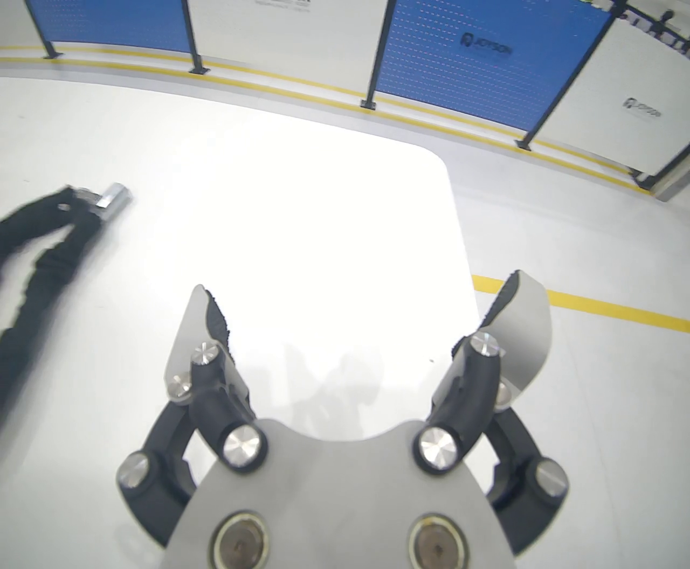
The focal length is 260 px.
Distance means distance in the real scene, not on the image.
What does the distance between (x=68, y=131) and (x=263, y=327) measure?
399mm

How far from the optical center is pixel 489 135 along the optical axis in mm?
2161

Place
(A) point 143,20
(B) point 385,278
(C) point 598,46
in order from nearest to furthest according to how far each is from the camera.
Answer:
(B) point 385,278, (C) point 598,46, (A) point 143,20

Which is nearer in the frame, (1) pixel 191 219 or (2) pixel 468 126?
(1) pixel 191 219

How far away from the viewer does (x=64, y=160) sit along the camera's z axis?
0.935 ft

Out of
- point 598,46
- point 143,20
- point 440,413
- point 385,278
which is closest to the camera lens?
point 440,413

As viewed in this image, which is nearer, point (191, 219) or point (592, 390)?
point (191, 219)

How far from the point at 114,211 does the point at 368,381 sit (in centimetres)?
30.1

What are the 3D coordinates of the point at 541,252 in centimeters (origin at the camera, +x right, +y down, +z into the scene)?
(117.6, -12.5, 149.0)

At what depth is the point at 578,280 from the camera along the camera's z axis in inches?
55.27

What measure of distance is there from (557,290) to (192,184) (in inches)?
67.21

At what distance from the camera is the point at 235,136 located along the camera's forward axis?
1.181ft

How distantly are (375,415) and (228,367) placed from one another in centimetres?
14.6

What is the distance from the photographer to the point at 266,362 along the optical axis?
0.664 feet

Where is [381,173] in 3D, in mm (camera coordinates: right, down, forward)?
(55, -142, 365)

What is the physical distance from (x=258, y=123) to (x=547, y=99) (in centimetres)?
248.9

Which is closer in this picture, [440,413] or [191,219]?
[440,413]

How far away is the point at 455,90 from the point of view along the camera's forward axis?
77.70 inches

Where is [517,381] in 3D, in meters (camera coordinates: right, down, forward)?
(0.055, 0.034, 0.079)

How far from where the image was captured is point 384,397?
0.201 m

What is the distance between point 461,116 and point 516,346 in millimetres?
2644

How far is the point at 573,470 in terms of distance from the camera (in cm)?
85.8

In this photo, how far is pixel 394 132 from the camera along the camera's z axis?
202.1 cm
